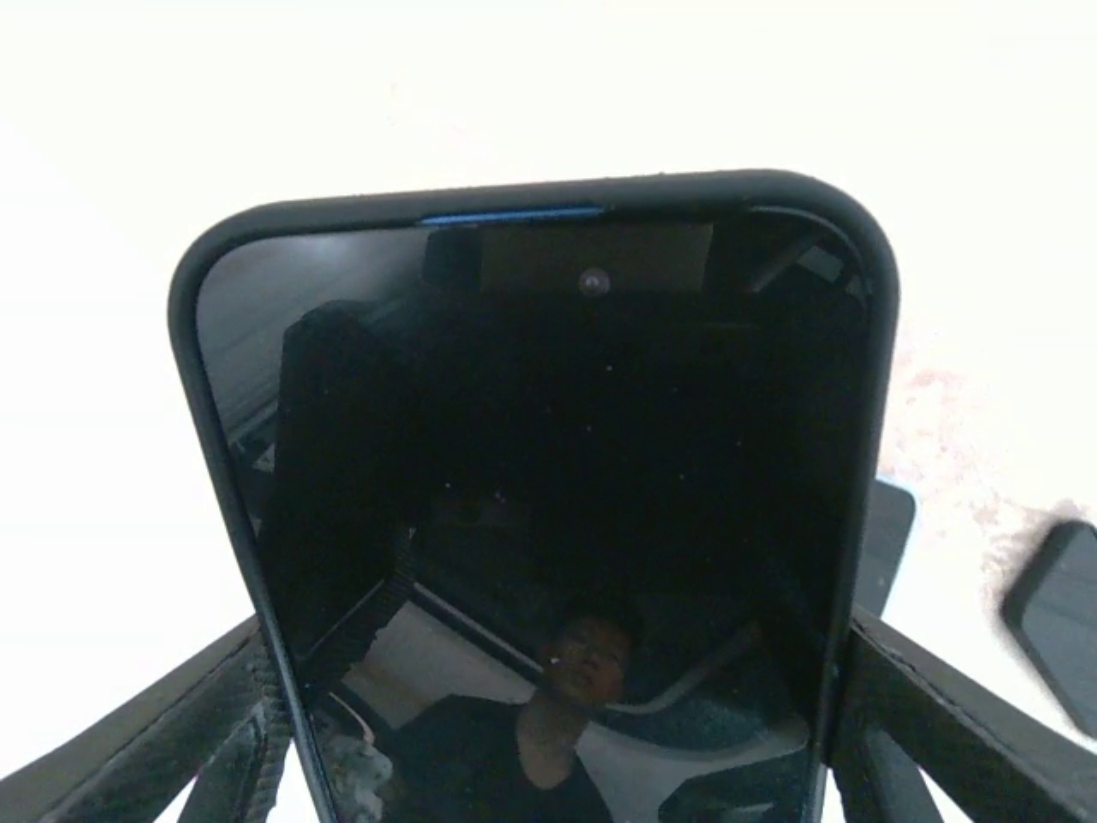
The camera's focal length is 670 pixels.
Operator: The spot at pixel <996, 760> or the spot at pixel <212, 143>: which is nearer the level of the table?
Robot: spot at pixel <212, 143>
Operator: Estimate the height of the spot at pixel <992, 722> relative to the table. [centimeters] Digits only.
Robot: 17.7
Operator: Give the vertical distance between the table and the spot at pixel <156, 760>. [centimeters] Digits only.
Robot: 14.4
